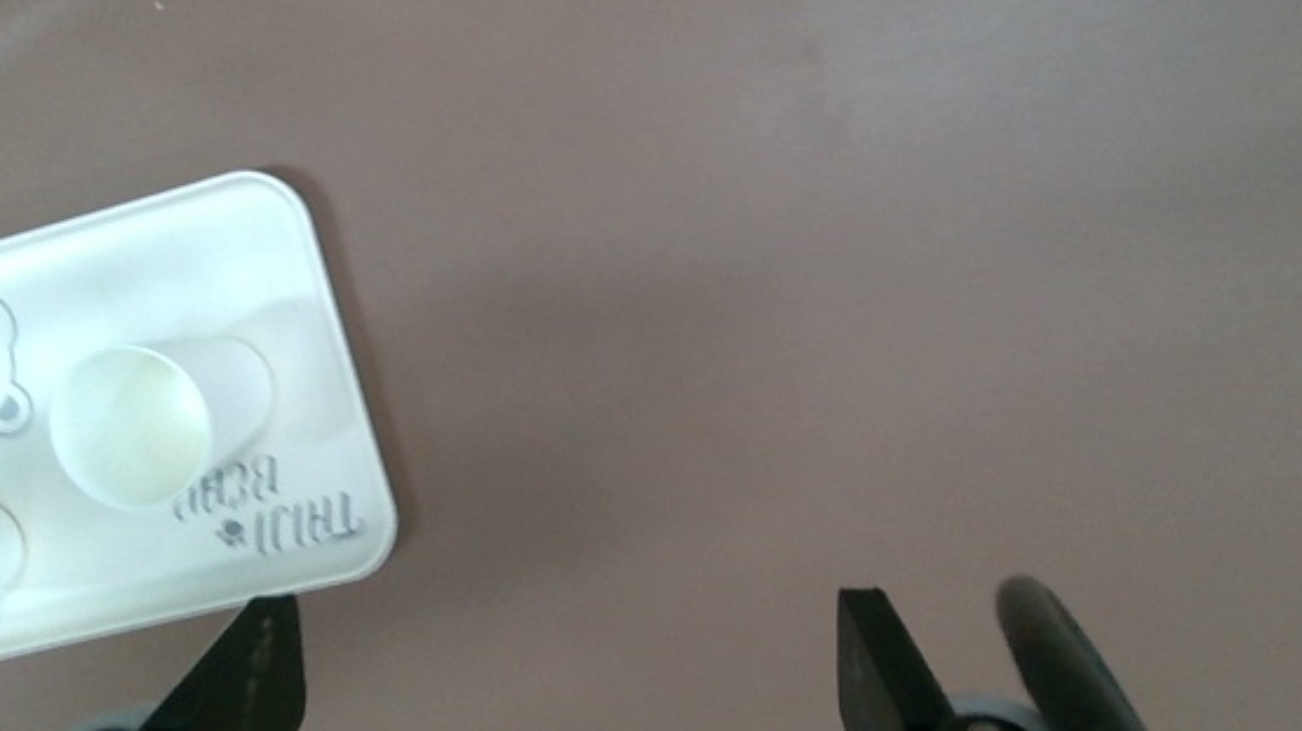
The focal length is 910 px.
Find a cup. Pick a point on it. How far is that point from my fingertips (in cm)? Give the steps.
Where the fingertips would meet: at (568, 605), depth: about 16.4 cm
Cup: at (144, 417), depth: about 43.2 cm
Forward = object depth - fingertip depth = 43.2 - 16.4 = 26.8 cm
Right of the fingertips: about -22.1 cm
Down from the fingertips: about 0.9 cm
Distance = sqrt(forward^2 + right^2 + down^2) = sqrt(26.8^2 + (-22.1)^2 + 0.9^2) = 34.7 cm
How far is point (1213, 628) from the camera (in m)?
0.443
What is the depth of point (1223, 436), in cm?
43.4
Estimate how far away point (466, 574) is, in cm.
48.1
